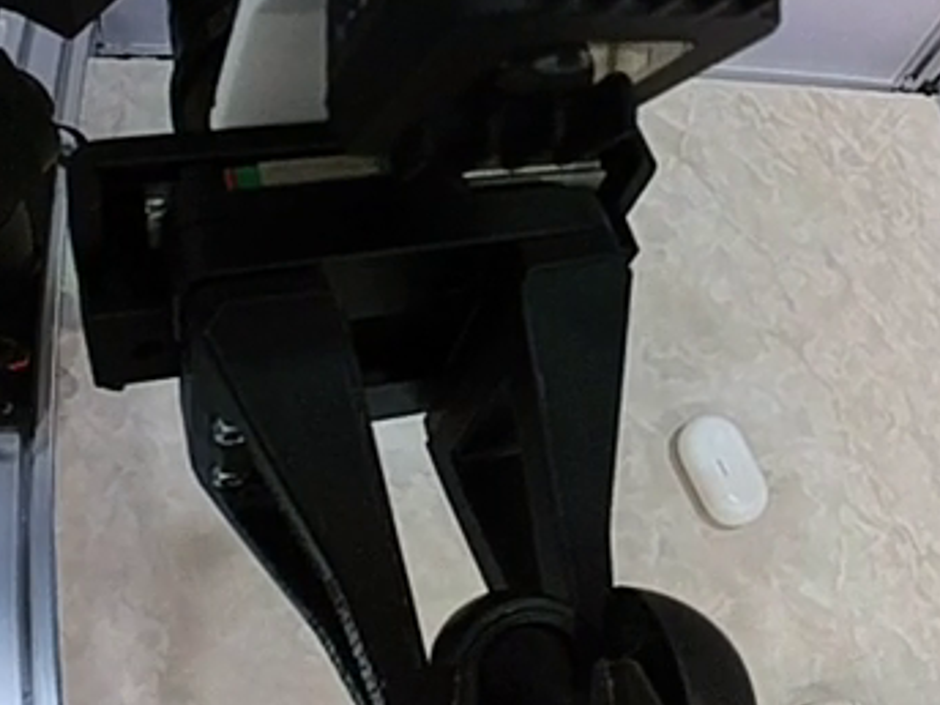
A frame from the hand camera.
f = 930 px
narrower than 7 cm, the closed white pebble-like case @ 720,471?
yes
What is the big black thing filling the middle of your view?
A robotic gripper
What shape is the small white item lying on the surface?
It is a rounded oblong, like a smooth pill or pebble.
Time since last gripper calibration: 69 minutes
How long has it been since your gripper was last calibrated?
69 minutes
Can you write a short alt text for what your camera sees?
A black robotic gripper hangs over a mottled beige surface with a small white case lying to the right.
